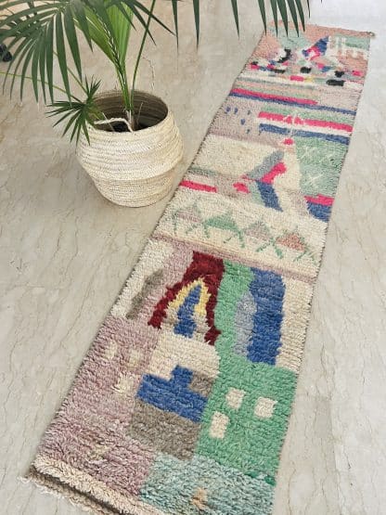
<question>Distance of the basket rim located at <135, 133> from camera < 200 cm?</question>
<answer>no</answer>
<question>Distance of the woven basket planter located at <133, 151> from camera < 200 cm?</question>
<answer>no</answer>
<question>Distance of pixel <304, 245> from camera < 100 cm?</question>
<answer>no</answer>
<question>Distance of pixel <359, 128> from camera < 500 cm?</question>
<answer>yes</answer>
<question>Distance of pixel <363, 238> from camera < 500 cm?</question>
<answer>yes</answer>
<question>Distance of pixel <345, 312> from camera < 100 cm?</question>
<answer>no</answer>
